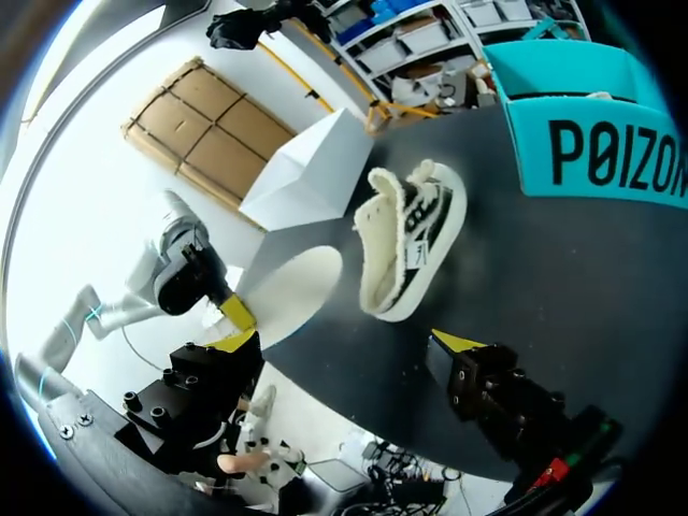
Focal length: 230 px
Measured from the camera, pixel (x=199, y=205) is 127.0 cm away.
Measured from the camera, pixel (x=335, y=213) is 51.6 cm away.
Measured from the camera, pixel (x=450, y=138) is 41.2 cm away.
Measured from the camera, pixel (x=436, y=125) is 46.7 cm away.
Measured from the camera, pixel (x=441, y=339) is 9.3 cm away.
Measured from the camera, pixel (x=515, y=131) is 17.8 cm away.
